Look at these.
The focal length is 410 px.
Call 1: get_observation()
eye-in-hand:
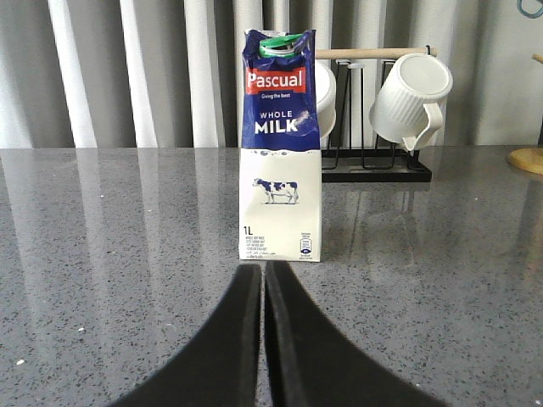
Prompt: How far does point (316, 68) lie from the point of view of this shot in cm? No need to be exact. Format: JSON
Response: {"value_cm": 52}

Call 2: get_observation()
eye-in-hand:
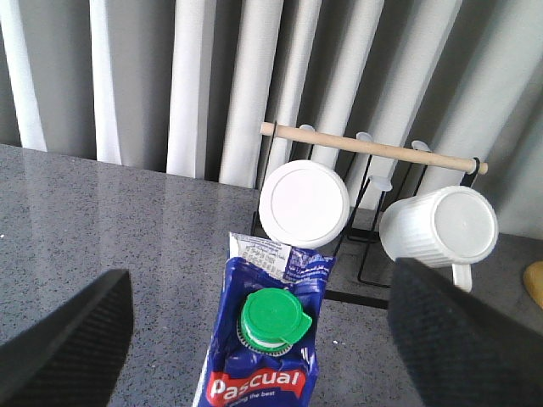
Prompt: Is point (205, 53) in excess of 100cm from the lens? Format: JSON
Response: {"value": false}

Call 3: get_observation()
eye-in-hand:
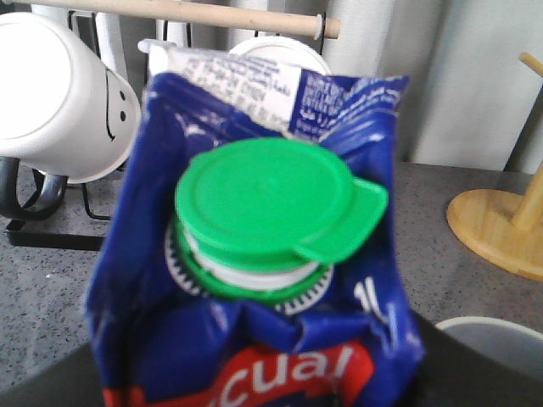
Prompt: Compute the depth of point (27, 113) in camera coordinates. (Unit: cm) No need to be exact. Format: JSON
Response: {"value_cm": 24}

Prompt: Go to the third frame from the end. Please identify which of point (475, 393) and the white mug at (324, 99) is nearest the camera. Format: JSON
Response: {"value": "point (475, 393)"}

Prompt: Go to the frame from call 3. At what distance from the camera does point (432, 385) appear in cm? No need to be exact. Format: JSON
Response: {"value_cm": 6}

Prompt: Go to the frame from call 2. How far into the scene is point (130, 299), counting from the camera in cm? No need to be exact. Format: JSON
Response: {"value_cm": 10}

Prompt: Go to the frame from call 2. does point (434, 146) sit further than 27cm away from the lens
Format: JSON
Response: {"value": true}

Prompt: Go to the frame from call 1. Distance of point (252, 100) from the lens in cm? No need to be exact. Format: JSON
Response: {"value_cm": 34}

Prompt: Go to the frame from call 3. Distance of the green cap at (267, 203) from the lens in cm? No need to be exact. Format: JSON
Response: {"value_cm": 7}

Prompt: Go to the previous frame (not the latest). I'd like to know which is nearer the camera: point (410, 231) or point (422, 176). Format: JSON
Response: {"value": "point (410, 231)"}

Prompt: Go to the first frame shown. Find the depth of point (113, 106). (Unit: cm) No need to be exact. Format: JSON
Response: {"value_cm": 77}

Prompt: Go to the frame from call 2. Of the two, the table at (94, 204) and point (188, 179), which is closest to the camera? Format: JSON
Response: {"value": "table at (94, 204)"}

